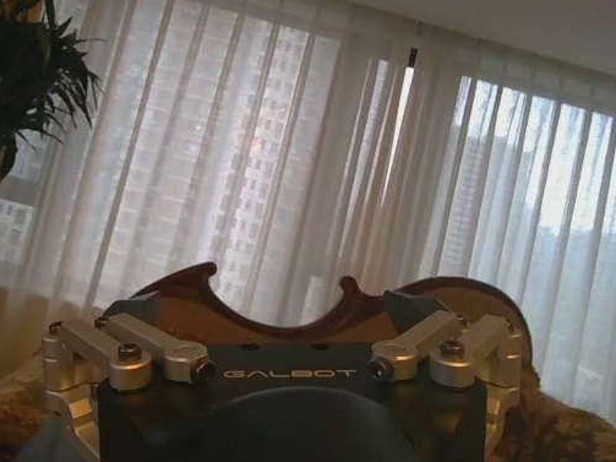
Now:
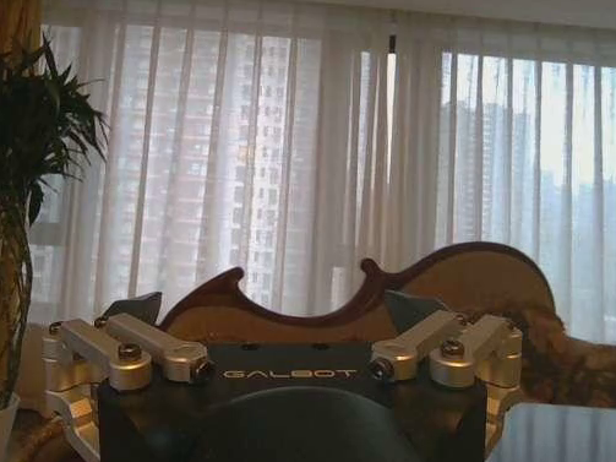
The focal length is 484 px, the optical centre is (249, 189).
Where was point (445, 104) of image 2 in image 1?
[455, 129]
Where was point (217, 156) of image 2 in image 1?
[214, 140]
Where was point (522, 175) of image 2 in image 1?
[520, 216]
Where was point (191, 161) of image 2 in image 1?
[186, 140]
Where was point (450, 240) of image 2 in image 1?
[434, 272]
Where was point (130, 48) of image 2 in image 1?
[140, 14]
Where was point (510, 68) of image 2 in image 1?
[528, 103]
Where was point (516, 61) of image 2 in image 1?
[535, 98]
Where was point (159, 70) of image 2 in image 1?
[167, 42]
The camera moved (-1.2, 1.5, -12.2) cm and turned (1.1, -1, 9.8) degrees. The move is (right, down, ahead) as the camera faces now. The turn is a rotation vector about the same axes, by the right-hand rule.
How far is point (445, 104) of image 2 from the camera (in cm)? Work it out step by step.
Same point in image 1: (455, 129)
Lens distortion: small
Without the rotation = (455, 129) rotated by (-1.1, 1, -9.8) degrees = (452, 103)
Parallax in x = 452 - 445 = 7 px, too small to triangulate
Depth by eye ≈ 276.9 cm
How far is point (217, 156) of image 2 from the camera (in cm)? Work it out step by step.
Same point in image 1: (214, 140)
Lens distortion: small
Without the rotation = (214, 140) rotated by (-1.1, 1, -9.8) degrees = (215, 155)
Parallax in x = 215 - 217 = -2 px, too small to triangulate
Depth by eye ≈ 264.9 cm
